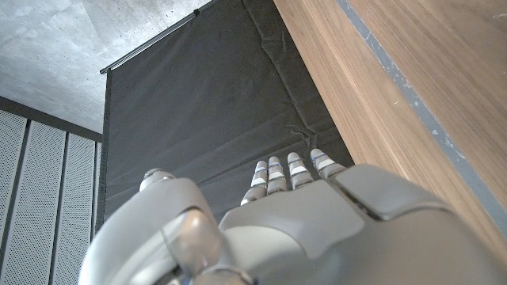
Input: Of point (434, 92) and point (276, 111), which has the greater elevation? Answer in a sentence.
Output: Of point (434, 92) and point (276, 111), point (276, 111) is higher.
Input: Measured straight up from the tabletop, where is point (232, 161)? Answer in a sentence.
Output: Relative to the tabletop, the height of point (232, 161) is 12.5 inches.
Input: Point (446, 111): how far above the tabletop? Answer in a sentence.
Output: Point (446, 111) is 0.0 inches above the tabletop.
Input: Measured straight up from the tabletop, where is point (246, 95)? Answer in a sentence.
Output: Point (246, 95) is 8.4 inches above the tabletop.
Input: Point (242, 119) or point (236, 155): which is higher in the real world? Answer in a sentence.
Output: The one that's higher is point (236, 155).
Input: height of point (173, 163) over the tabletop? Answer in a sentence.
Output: Point (173, 163) is 20.8 inches above the tabletop.
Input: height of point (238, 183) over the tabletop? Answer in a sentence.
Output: Relative to the tabletop, the height of point (238, 183) is 12.4 inches.
